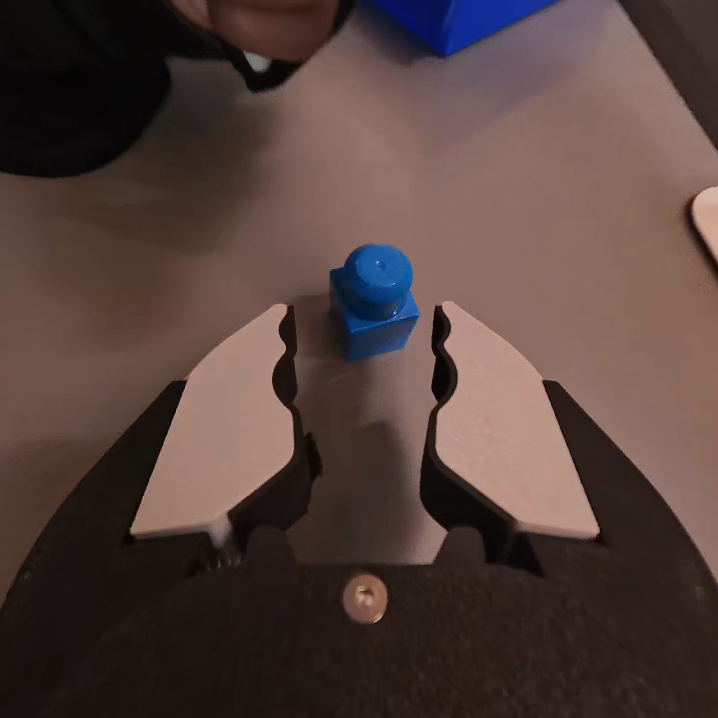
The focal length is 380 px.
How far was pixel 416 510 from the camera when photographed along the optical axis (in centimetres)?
16.8

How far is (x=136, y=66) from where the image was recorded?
21.0 centimetres

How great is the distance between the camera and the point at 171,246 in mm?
201

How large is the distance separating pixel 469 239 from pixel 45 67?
0.265 m

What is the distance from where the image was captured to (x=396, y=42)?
27.0cm

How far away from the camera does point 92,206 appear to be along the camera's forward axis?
0.206 m

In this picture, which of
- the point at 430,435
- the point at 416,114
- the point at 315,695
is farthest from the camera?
the point at 416,114

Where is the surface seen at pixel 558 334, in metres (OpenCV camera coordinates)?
(0.108, -0.014, 0.200)

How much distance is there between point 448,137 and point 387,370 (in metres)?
0.169

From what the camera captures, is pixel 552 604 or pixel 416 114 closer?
pixel 552 604

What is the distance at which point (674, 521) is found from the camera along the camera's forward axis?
0.063 meters

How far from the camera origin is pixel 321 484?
16.9 centimetres

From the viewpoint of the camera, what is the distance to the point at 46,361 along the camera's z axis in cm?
17.8

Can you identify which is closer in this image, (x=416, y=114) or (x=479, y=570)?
(x=479, y=570)

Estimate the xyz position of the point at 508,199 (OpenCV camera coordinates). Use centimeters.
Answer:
(9.4, -10.0, 22.8)

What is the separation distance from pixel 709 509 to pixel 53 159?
1.222 feet

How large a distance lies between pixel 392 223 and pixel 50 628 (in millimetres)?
208
